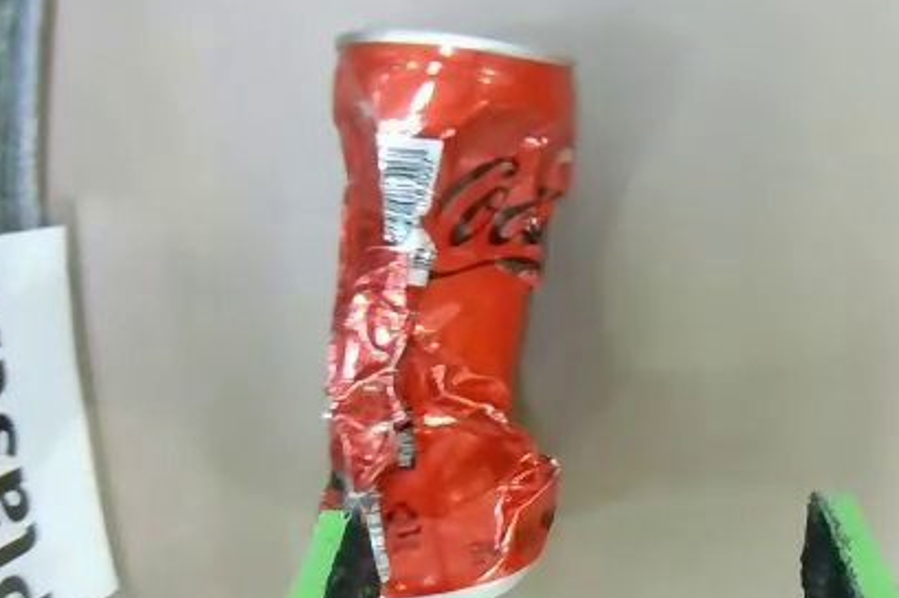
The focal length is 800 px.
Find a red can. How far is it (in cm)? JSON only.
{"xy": [438, 363], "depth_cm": 15.8}
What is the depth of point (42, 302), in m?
0.175
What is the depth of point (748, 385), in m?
0.207
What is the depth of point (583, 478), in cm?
20.8
